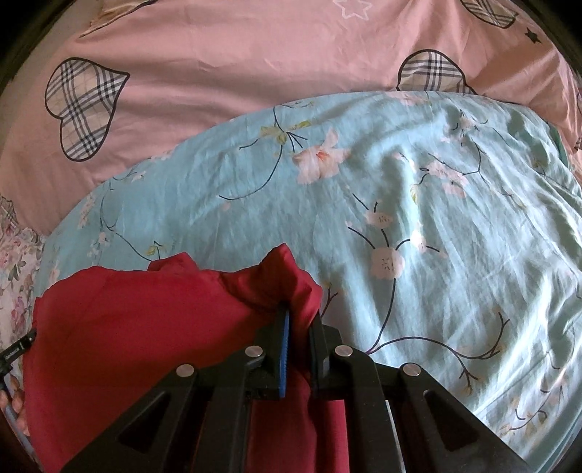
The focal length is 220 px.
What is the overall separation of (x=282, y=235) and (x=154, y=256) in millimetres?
174

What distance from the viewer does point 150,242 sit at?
9.97 inches

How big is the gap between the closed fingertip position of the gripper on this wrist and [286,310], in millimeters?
31

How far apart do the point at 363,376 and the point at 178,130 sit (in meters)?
0.376

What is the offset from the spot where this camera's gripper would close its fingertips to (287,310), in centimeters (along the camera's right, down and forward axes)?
(-0.4, -0.8, -2.9)

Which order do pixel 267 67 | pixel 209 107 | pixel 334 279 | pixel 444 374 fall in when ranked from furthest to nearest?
pixel 209 107
pixel 267 67
pixel 334 279
pixel 444 374

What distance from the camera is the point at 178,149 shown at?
0.285 metres

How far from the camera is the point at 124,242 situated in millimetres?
260

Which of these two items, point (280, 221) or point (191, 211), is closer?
point (280, 221)

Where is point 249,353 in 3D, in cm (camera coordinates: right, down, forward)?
(-1.6, 3.7, 7.2)

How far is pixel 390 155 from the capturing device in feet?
0.689

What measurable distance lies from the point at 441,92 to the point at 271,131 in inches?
11.37

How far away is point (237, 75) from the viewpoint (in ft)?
0.733

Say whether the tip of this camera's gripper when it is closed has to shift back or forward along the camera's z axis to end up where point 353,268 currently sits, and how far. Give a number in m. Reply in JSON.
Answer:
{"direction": "forward", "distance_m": 0.038}

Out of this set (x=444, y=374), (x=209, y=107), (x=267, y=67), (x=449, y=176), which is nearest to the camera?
(x=444, y=374)

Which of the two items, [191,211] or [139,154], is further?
[139,154]

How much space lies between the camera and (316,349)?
0.076m

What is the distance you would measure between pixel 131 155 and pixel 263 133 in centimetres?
24.0

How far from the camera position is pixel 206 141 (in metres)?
0.278

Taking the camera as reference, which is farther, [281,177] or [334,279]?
[281,177]

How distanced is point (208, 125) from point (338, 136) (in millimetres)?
201

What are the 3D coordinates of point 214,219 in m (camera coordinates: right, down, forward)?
(-0.090, -0.032, 0.237)

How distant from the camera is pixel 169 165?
274mm

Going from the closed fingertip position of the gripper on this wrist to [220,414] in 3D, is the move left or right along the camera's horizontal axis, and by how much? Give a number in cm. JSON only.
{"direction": "left", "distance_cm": 2.1}

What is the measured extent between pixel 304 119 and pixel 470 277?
25.3cm

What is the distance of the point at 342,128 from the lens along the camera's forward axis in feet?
0.761

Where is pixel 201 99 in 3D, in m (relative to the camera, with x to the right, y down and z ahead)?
(-0.133, -0.213, 0.246)
